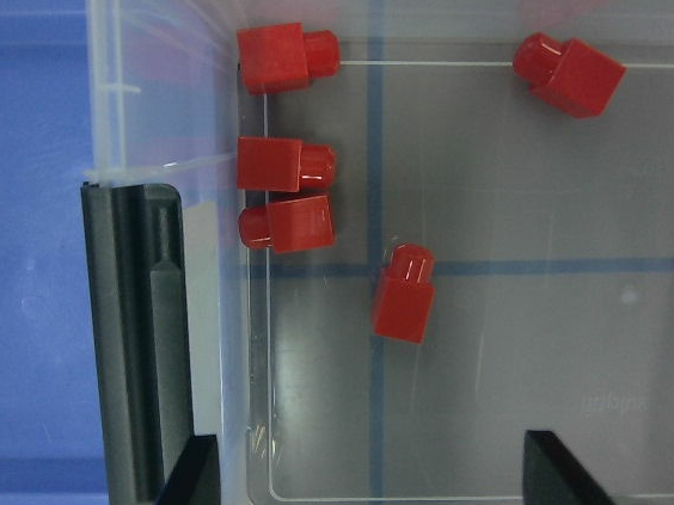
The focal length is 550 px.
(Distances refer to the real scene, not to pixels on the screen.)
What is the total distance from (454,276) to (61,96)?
0.917ft

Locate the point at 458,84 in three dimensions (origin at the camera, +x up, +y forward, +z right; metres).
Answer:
(0.106, 0.352, 0.077)

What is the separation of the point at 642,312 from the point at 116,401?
13.54 inches

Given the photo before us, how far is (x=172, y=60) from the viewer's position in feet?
0.77

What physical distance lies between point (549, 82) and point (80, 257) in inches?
12.29

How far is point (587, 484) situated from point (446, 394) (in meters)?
0.28

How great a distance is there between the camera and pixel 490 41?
1.137ft

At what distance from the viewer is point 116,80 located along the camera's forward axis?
0.611ft

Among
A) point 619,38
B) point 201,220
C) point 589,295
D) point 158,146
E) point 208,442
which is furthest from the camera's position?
point 589,295

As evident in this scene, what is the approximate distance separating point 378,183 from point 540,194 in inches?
4.22

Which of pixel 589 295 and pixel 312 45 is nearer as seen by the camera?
pixel 312 45

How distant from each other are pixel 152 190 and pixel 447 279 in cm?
23.3

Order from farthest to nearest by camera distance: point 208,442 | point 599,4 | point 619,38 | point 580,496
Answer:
point 619,38
point 599,4
point 208,442
point 580,496

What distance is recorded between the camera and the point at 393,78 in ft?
1.15

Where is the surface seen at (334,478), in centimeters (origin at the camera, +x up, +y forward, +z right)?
(-16.4, 40.2, -0.2)

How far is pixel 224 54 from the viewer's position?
314mm

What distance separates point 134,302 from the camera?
0.20 metres

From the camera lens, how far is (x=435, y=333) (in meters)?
0.38

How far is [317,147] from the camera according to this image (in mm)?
329

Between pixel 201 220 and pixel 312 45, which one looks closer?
pixel 201 220

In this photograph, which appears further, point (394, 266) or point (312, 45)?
point (394, 266)

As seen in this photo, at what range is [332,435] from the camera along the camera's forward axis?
0.40 metres

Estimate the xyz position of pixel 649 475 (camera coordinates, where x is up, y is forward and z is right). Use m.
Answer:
(-0.163, 0.407, 0.228)
